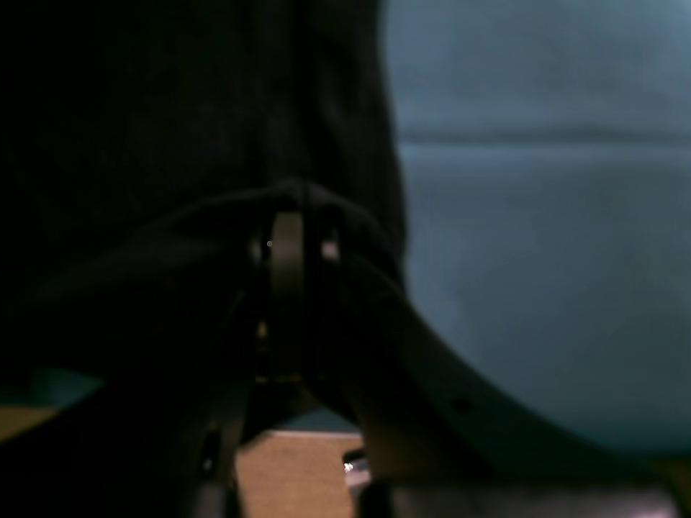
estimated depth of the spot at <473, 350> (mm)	236
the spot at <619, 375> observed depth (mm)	238
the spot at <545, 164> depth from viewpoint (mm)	266
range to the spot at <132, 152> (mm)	254
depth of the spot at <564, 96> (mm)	278
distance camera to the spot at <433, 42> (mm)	284
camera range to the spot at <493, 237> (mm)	253
